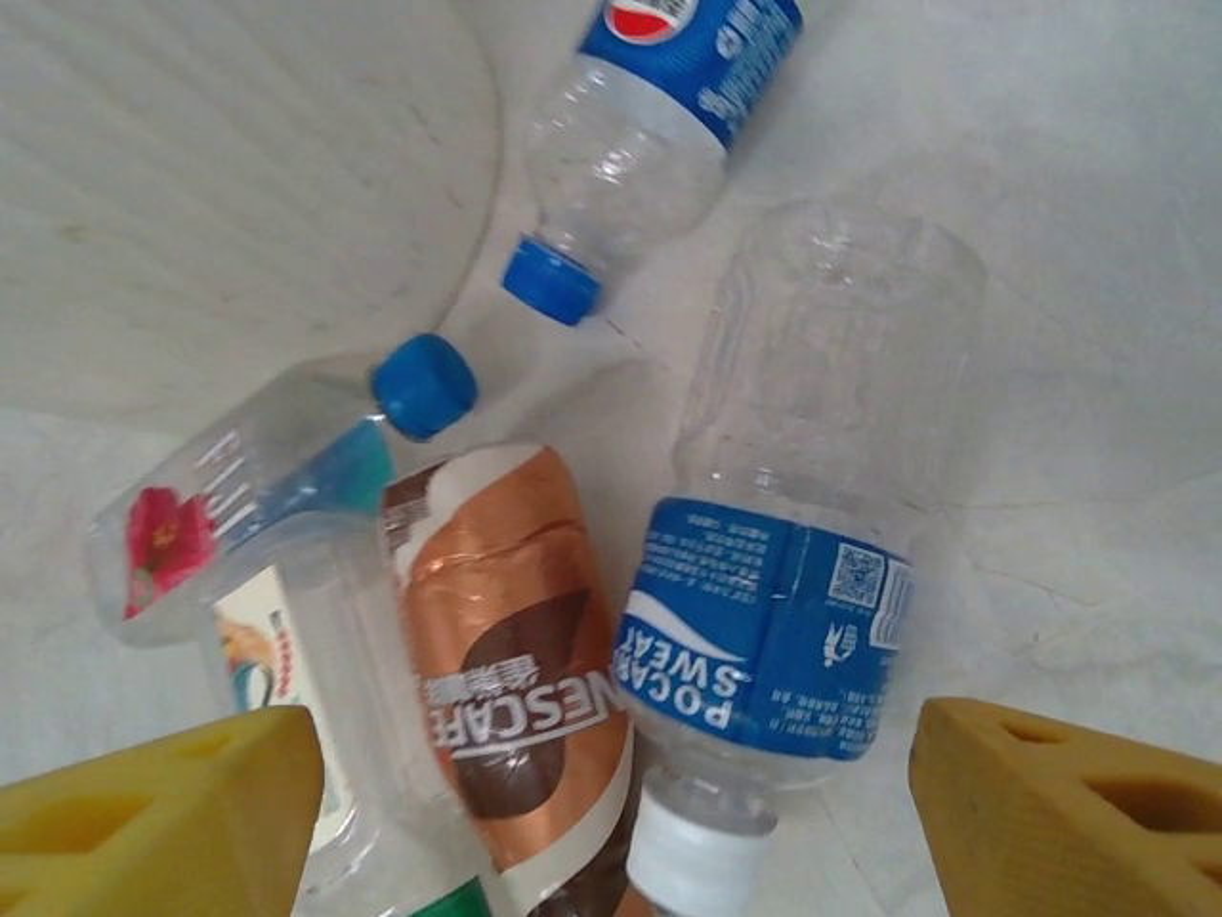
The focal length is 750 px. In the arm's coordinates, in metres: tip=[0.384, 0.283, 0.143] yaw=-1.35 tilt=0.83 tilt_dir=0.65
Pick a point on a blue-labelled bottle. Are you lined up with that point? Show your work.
Blue-labelled bottle: pixel (783, 652)
Where the gripper would land if lowered straight down: (753, 716)
Offset right in the image ≈ 0.007 m
Offset up in the image ≈ 0.013 m
Image right, in the arm's axes = (cos(yaw), sin(yaw)) = (cos(-1.35), sin(-1.35)) = (0.219, -0.976)
Image up, in the arm's axes = (-sin(yaw), cos(yaw)) = (0.976, 0.219)
Move = offset right × image right + offset up × image up = 0.007 × (0.219, -0.976) + 0.013 × (0.976, 0.219) = (0.014, -0.004) m
New position = tip + move = (0.384, 0.283) + (0.014, -0.004) = (0.398, 0.279) m
Length of the move = √(0.014² + (-0.004)²) = 0.015 m
Lined up (within 0.02 m)? 0.015 < 0.02, so yes
